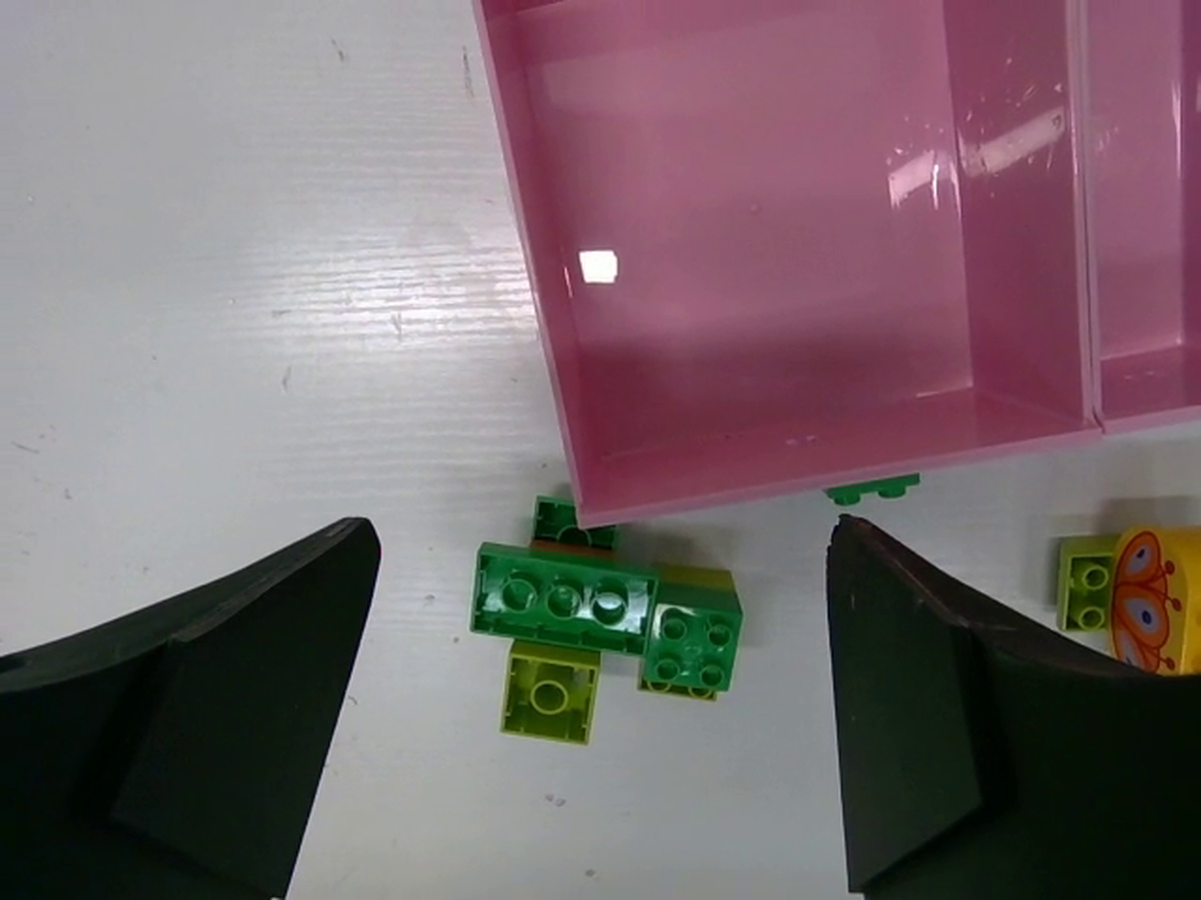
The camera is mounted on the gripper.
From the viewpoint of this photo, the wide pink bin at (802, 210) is 0.262 m away.
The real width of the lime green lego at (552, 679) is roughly 0.031 m.
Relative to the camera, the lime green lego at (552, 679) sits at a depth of 0.256 m.
